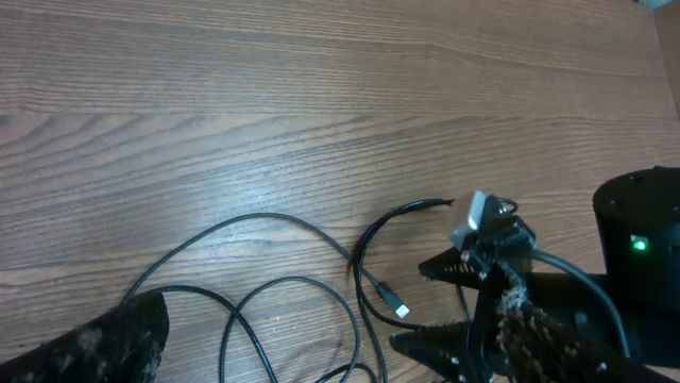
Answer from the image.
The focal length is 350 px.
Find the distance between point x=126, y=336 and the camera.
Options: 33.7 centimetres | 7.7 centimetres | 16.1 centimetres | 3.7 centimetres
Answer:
7.7 centimetres
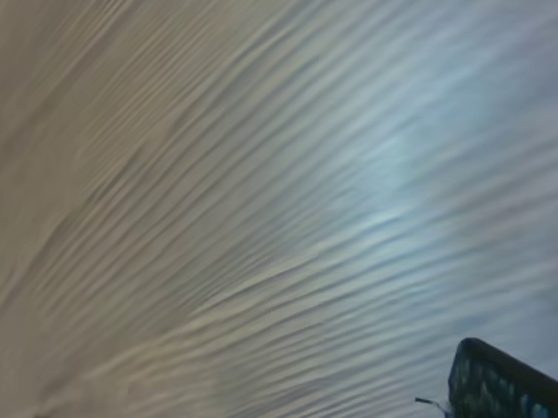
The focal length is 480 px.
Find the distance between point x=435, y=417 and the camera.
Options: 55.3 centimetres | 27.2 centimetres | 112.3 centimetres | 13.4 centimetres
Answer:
27.2 centimetres
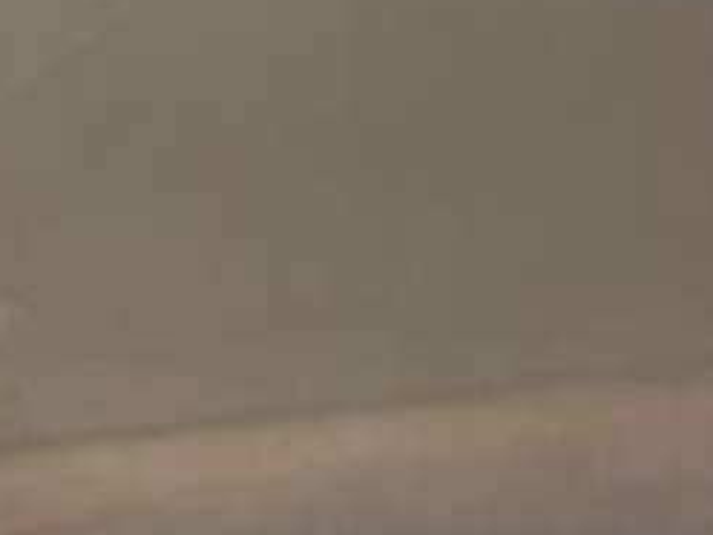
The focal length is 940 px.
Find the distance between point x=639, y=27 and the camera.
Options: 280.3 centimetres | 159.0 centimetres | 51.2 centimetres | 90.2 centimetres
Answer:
51.2 centimetres
